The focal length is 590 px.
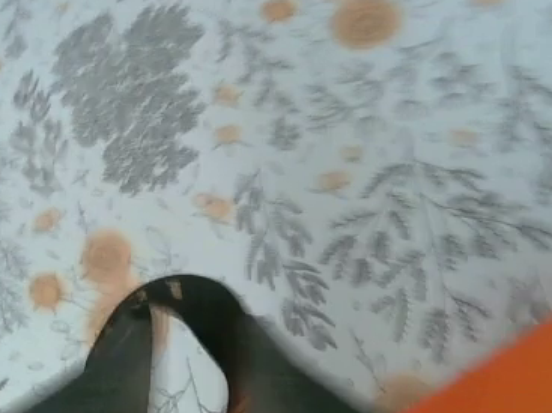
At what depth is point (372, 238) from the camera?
0.30 metres

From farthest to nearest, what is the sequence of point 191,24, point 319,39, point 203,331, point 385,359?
point 191,24 → point 319,39 → point 203,331 → point 385,359

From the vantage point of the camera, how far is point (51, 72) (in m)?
0.39

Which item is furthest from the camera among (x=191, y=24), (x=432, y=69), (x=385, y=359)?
(x=191, y=24)

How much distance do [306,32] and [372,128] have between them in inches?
3.22

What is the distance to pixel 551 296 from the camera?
271 mm

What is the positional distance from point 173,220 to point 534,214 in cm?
17.9

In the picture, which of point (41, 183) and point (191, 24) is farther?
point (191, 24)

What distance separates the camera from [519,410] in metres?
0.20

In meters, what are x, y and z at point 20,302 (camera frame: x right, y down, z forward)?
(-0.144, 0.054, 0.316)

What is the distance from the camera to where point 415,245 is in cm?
29.2

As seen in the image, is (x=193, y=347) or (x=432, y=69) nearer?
(x=193, y=347)

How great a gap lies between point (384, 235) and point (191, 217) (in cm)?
10.2

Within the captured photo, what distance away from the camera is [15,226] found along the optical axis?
341mm

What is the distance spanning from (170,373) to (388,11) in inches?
9.48

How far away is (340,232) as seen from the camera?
302 millimetres

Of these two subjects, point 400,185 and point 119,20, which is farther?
point 119,20

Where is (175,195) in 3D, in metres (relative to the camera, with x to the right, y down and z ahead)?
(-0.057, -0.006, 0.330)

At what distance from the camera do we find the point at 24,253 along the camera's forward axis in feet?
1.08

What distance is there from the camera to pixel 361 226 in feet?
0.99

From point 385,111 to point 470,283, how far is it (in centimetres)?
10.4

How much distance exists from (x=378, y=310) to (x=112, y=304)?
0.449 feet

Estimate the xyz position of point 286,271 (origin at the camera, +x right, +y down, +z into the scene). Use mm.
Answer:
(5, 33, 297)
